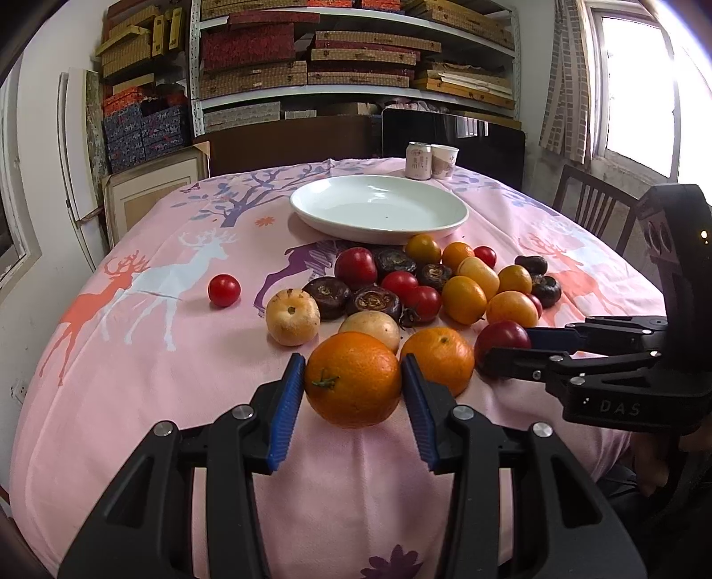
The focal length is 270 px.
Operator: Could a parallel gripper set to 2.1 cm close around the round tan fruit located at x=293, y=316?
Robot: nope
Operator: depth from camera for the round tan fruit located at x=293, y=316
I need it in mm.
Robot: Depth: 185 mm.
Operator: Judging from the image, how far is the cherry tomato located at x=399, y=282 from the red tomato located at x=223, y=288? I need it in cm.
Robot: Just about 15.3 cm.
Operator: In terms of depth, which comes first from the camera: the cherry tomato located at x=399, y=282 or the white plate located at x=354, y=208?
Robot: The cherry tomato is the nearer one.
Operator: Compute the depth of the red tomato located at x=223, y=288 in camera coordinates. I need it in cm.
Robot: Depth: 22.4 cm.
